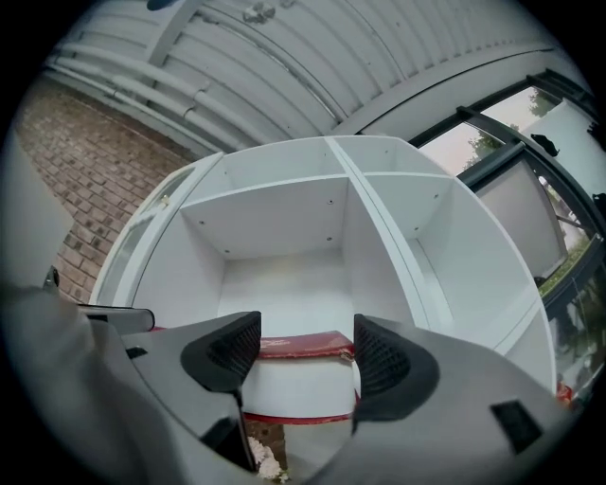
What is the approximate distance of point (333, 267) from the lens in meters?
0.434

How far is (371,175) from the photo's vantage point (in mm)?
272

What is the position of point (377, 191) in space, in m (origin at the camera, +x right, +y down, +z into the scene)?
(0.166, -0.117, 0.302)

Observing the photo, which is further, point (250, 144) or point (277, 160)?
point (250, 144)

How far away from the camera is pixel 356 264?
30.9 cm

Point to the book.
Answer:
[303, 346]

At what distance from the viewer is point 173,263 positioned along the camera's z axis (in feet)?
0.852

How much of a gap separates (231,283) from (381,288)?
44.1 centimetres

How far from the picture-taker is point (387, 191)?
0.991ft

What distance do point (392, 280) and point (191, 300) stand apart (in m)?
0.433

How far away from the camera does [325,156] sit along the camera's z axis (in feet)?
1.665

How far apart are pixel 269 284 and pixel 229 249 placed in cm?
17.2

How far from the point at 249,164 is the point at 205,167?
18.1 centimetres

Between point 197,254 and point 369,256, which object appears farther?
point 197,254

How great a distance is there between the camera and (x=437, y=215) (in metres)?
0.351

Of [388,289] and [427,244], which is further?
[427,244]

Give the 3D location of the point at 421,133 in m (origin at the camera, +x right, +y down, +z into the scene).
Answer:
(1.214, -1.142, 1.028)

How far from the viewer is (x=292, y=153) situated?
0.515 metres
